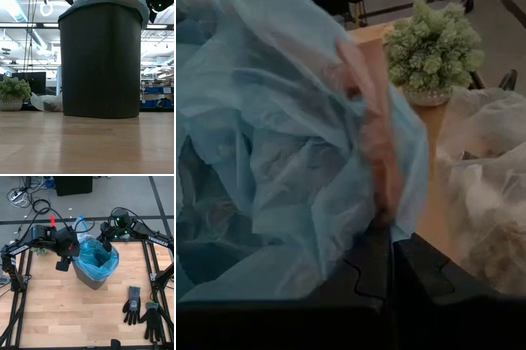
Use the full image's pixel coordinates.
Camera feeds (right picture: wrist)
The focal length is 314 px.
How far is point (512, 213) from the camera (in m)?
0.298
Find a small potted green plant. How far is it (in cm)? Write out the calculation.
Pixel: (435, 39)
Endpoints: (404, 18), (463, 87)
Apparent size = √((463 - 404)² + (87 - 18)²) = 91 px
Real size ≈ 12.6 cm
Depth = focal length · real size / apparent size = 314 · 12.6 / 91 = 43.5 cm
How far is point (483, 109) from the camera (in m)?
0.401
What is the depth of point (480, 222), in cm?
31.5
